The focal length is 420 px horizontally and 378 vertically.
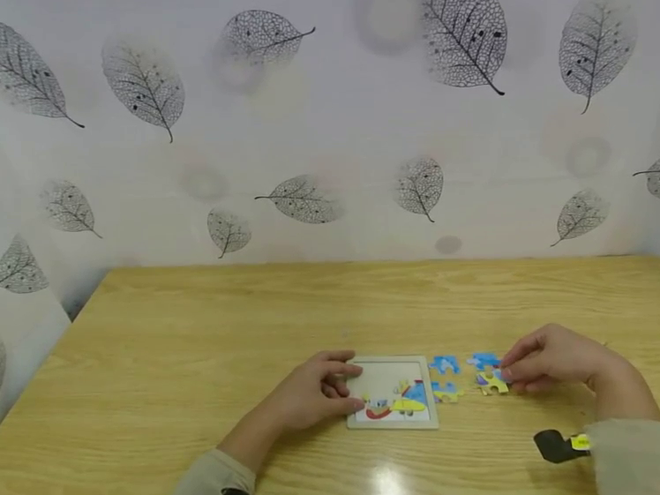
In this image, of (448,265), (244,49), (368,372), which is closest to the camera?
(244,49)

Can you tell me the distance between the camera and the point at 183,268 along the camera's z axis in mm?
766

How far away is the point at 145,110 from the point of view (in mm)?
574

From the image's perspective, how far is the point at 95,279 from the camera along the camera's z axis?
2.465 ft

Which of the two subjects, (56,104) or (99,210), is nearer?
(56,104)

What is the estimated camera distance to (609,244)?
2.361 ft

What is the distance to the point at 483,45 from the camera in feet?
1.668

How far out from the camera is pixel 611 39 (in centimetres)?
51.7

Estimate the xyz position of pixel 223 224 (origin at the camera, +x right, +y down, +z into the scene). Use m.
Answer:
(-0.184, -0.044, 0.712)

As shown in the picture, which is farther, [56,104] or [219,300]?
[219,300]

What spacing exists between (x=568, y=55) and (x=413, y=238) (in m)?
0.354

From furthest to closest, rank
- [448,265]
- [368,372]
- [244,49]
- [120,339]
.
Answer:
[448,265] → [120,339] → [368,372] → [244,49]

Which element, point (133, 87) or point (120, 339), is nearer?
point (133, 87)

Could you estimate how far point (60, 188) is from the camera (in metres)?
0.661

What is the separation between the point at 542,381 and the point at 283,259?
1.462ft

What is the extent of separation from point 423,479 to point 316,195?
0.439m

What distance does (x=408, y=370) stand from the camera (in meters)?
0.569

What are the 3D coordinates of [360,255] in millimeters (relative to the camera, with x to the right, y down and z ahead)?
(53, 15, 746)

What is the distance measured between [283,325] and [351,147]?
0.316 m

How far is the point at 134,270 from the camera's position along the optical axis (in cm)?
76.7

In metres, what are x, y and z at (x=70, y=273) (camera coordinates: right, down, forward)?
(-0.457, 0.050, 0.726)

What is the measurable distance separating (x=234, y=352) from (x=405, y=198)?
1.213 ft

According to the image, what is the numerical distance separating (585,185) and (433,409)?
43.5 cm
